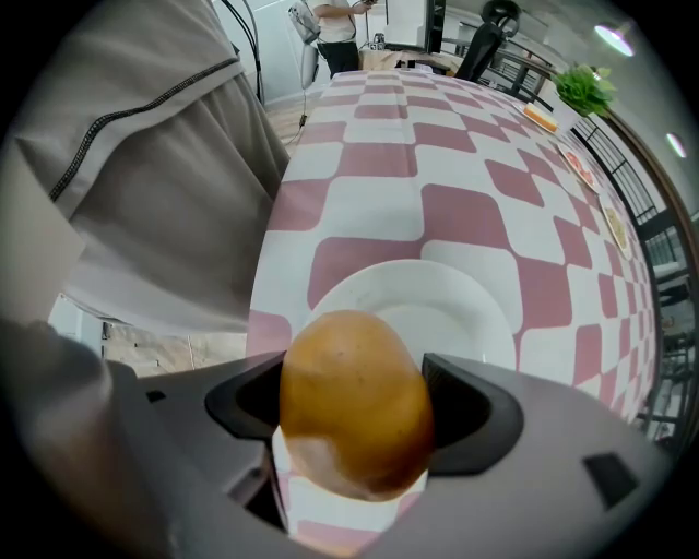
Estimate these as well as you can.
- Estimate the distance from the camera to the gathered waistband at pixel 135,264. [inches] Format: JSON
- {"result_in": null}
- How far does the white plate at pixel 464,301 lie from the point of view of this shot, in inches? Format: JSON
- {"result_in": 4.3}
